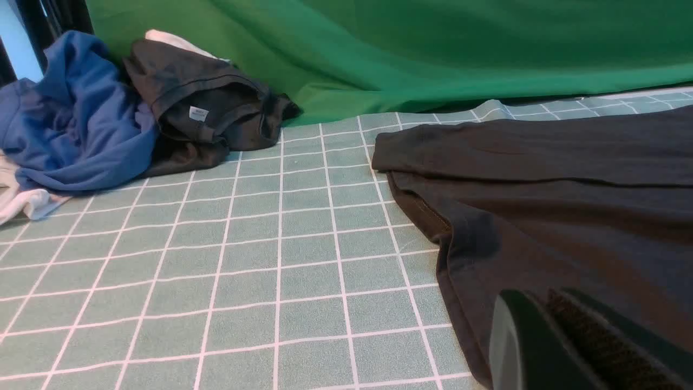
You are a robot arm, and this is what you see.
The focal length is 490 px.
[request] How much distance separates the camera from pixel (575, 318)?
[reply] 3.9 inches
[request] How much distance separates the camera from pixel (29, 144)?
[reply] 18.6 inches
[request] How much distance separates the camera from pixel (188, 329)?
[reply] 13.1 inches
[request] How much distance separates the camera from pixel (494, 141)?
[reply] 20.4 inches
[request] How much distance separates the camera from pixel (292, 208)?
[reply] 17.8 inches
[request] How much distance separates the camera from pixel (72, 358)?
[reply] 12.5 inches
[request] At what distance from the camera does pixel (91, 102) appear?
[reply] 20.0 inches
